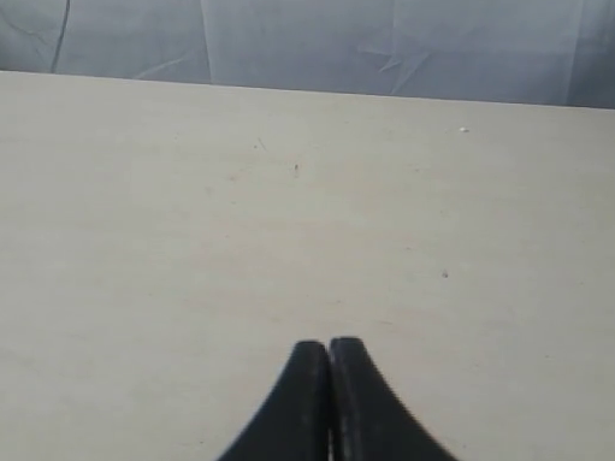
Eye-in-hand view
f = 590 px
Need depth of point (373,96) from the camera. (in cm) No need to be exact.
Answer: Looks like 67 cm.
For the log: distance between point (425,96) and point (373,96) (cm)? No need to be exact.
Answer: Around 16 cm, point to point.
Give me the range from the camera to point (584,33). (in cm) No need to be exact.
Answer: It's about 72 cm away.
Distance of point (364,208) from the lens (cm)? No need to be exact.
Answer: Point (364,208) sits about 48 cm away.
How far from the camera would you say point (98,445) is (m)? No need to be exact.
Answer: Somewhere near 0.30 m.
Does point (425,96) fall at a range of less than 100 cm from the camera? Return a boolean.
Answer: true
